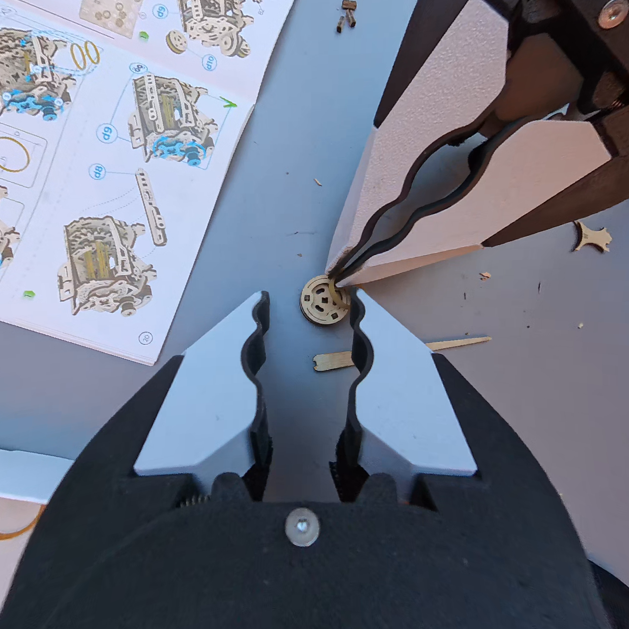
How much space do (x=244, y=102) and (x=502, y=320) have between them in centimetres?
19.5

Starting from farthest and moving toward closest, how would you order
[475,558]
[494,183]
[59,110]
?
[59,110] → [494,183] → [475,558]

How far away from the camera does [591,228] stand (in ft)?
0.641

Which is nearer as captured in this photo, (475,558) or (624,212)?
(475,558)

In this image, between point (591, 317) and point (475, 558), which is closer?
point (475, 558)

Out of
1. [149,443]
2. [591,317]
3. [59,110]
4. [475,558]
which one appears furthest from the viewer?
[591,317]

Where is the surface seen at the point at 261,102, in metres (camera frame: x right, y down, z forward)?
(-0.031, -0.121, 0.173)

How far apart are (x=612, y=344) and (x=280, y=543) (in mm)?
237

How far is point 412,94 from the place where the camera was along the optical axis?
10.1 centimetres

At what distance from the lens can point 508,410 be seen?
0.563 feet

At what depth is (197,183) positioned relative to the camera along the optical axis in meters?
0.158

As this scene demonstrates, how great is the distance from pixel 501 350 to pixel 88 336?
22.2cm

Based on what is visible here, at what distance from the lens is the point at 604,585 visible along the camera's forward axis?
149 mm

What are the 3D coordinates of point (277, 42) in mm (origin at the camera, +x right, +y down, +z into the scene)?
(-22, -160, 178)

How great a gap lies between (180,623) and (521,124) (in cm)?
14.2

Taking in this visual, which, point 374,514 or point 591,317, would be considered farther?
point 591,317

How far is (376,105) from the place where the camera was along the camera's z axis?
184mm

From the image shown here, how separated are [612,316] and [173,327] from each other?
262 mm

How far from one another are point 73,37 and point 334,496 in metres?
0.274

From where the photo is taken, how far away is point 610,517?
0.564ft

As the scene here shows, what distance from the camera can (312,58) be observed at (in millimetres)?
181

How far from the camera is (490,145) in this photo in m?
0.102

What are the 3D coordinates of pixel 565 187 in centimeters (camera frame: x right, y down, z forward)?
(8.1, -4.1, 9.8)
